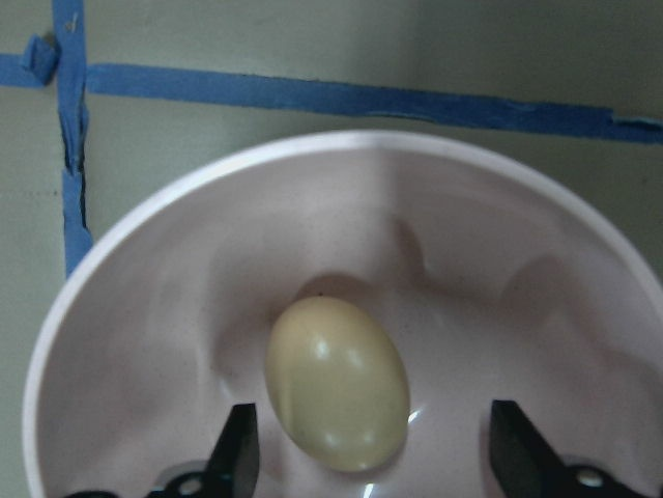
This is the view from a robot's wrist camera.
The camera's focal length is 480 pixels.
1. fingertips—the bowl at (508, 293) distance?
approx 2.5 inches
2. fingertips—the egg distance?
approx 1.3 inches
